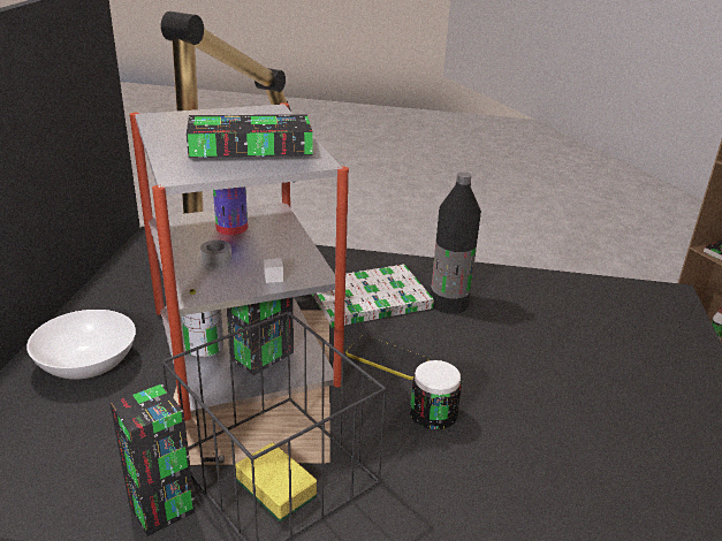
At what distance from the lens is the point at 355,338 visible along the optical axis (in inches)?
56.81

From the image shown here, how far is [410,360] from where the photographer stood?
1.371 m

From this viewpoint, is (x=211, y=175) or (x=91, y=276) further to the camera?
(x=91, y=276)

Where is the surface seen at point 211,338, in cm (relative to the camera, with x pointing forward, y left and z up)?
(133.2, 28.1, -12.9)

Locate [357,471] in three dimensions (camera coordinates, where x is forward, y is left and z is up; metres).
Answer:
(1.129, 0.005, -0.324)

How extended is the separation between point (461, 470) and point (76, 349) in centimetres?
77.0

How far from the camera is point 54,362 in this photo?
1332 mm

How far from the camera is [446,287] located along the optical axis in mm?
1505

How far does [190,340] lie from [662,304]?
105.6 cm

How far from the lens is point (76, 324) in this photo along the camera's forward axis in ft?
4.555

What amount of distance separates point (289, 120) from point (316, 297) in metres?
0.501

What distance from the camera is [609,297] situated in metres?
1.617

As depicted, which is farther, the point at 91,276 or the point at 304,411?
the point at 91,276

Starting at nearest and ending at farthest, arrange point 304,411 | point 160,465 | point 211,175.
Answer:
1. point 160,465
2. point 211,175
3. point 304,411

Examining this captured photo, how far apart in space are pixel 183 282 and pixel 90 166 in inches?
21.90

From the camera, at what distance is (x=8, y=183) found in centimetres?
130.3

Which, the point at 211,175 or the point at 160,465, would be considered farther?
the point at 211,175

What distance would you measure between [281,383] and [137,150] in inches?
19.93

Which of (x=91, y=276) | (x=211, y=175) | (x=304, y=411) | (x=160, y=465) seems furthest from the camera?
(x=91, y=276)

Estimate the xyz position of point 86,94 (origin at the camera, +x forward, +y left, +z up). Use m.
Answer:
(1.533, 0.589, 0.378)

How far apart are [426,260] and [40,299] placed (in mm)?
866

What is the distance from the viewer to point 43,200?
1.416 metres

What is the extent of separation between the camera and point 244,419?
3.991 ft
